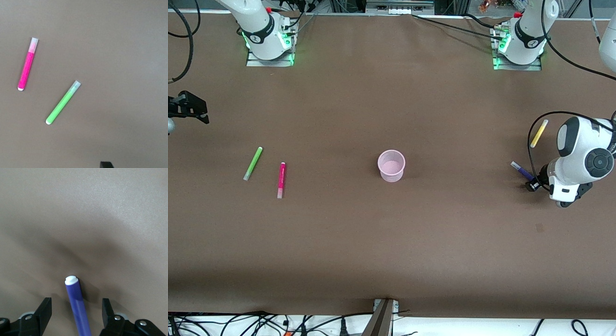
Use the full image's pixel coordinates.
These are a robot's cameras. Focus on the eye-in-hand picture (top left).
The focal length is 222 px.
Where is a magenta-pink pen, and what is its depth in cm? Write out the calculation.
Location: (27, 65)
Edges: (20, 90), (35, 38)
Apparent span = sqrt((35 - 20)**2 + (90 - 38)**2) = 54 px
Real span ~ 13.1 cm
Depth = focal length * real span / apparent span = 222 * 13.1 / 54 = 53.9 cm
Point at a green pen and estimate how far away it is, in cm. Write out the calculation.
Location: (62, 102)
Edges: (46, 124), (78, 81)
Apparent span = sqrt((78 - 46)**2 + (124 - 81)**2) = 54 px
Real span ~ 13.4 cm
Depth = focal length * real span / apparent span = 222 * 13.4 / 54 = 55.1 cm
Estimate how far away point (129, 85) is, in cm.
54.6
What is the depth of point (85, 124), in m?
0.568
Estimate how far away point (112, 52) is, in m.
0.533
